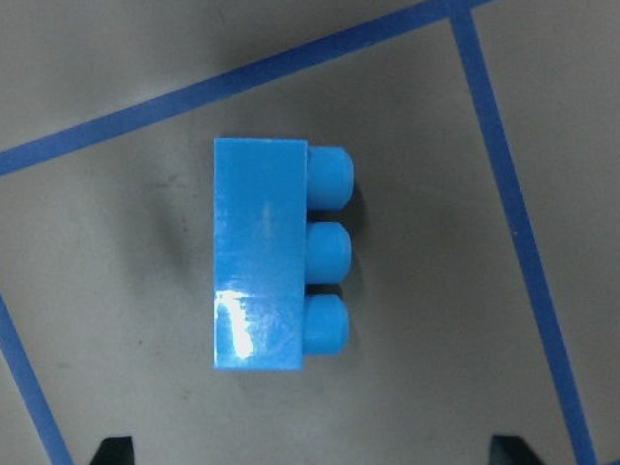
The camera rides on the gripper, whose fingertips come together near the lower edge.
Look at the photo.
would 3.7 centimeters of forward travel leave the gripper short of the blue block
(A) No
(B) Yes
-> (B)
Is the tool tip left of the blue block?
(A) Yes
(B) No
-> (B)
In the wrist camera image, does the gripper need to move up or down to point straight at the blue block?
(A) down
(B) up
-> (B)
